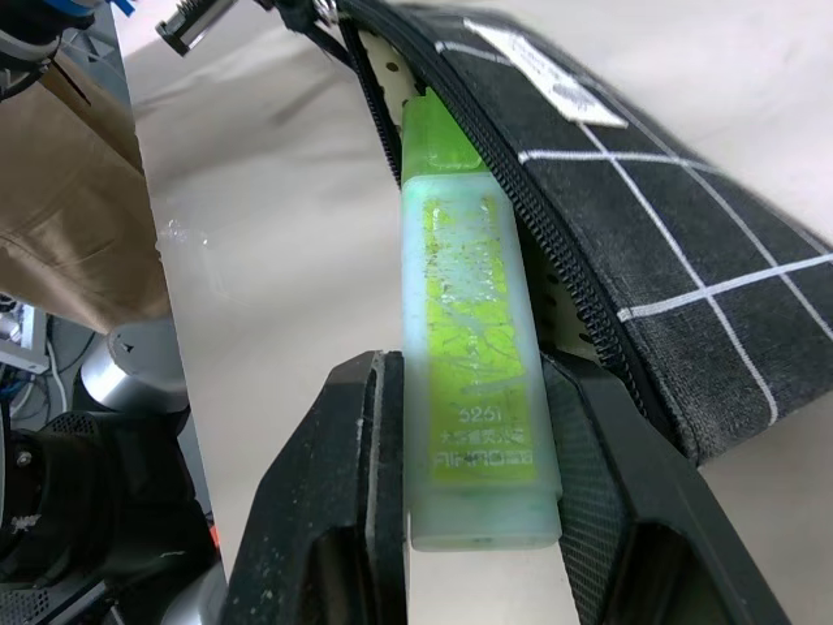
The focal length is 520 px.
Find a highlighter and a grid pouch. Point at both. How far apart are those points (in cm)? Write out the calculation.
Highlighter: at (466, 313), depth ~ 9.4 cm
Grid pouch: at (650, 248), depth ~ 11.5 cm
Gap across the image ~ 4.6 cm
Depth gap = 11.5 - 9.4 = 2.1 cm
Straight-line distance = sqrt(gap across the image**2 + depth gap**2) = sqrt(4.6**2 + 2.1**2) = 5.1 cm
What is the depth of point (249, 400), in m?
0.22
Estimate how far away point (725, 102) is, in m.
0.20
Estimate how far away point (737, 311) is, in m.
0.11
